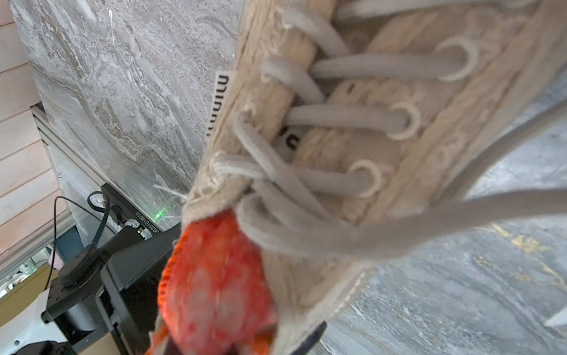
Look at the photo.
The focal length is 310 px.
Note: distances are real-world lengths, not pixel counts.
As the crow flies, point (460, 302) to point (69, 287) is 33.0 cm.
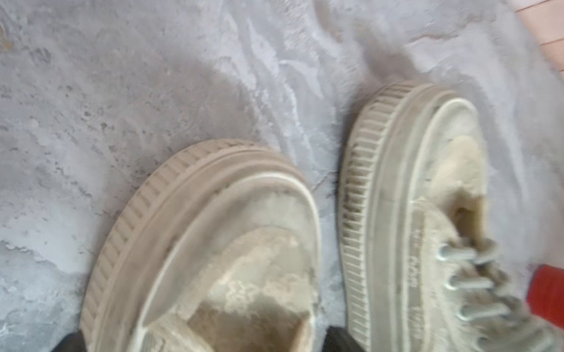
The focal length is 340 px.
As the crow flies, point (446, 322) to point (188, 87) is 17.6 cm.
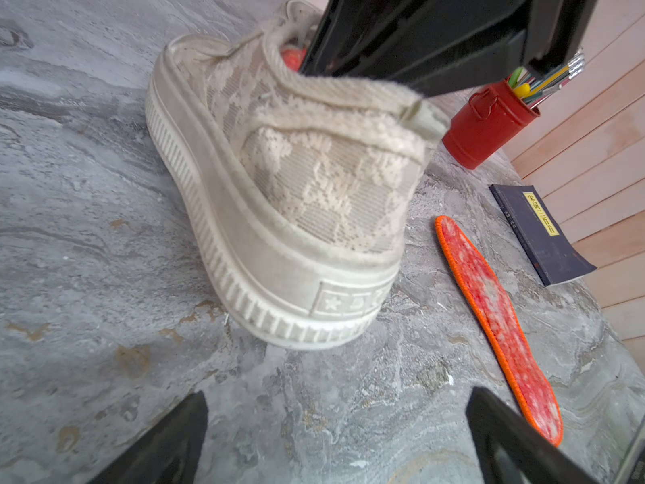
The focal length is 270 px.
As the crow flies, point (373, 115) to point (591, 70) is 79.8 cm.
